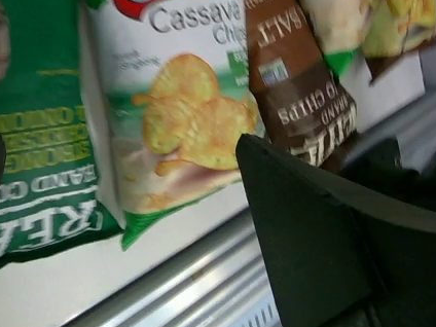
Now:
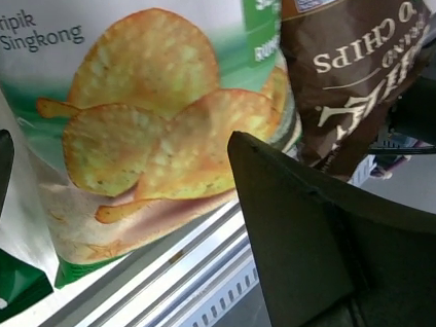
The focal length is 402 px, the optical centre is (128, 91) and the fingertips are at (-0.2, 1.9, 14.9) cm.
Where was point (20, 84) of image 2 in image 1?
[126, 88]
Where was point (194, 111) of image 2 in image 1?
[208, 107]
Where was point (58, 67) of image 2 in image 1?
[146, 77]
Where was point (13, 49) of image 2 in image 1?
[127, 69]
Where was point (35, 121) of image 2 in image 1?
[129, 110]
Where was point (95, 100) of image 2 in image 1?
[162, 93]
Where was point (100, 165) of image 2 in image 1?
[161, 131]
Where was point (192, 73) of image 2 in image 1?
[206, 86]
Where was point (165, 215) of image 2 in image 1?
[194, 177]
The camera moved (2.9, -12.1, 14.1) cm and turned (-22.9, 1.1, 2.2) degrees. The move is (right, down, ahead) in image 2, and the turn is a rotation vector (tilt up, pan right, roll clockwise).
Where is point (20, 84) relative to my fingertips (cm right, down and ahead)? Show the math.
Same point in image 1: (126, 88)
Lens distortion: small
Without the rotation = (126, 88) rotated by (22.9, -1.1, -2.2) degrees = (114, -82)
Parallax in y = -82 - 84 = -166 px
Pixels from centre = -82 - 91 = -173 px
Depth = (focal length · move down - pixels from centre · move ahead) / parallax = (402 · (-12.1) - (-173) · 14.1) / (-166) = (-4864.2 - (-2439.3)) / (-166) = -2424.9 / (-166) = 14.6 cm
Right of the camera = (x - centre x) · depth / focal length = (20 - 128) · 14.6 / 402 = -3.9 cm
Down from the camera = (y - centre y) · depth / focal length = (84 - 91) · 14.6 / 402 = -0.3 cm
Offset = (right, down, depth) - fingertips = (-3.9, -0.3, 14.6) - (-0.2, 1.9, 14.9) = (-3.7, -2.2, -0.3) cm
Between the fingers? maybe
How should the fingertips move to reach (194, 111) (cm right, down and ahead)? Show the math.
Same point in image 1: (208, 107)
Lens distortion: small
Without the rotation = (208, 107) rotated by (22.9, -1.1, -2.2) degrees = (202, -63)
Parallax in y = -63 - 111 = -174 px
Pixels from centre = -63 - 91 = -154 px
Depth = (focal length · move down - pixels from centre · move ahead) / parallax = (402 · (-12.1) - (-154) · 14.1) / (-174) = (-4864.2 - (-2171.4)) / (-174) = -2692.8 / (-174) = 15.5 cm
Right of the camera = (x - centre x) · depth / focal length = (194 - 128) · 15.5 / 402 = 2.5 cm
Down from the camera = (y - centre y) · depth / focal length = (111 - 91) · 15.5 / 402 = 0.8 cm
Offset = (right, down, depth) - fingertips = (2.5, 0.8, 15.5) - (-0.2, 1.9, 14.9) = (2.7, -1.1, 0.6) cm
Between the fingers? maybe
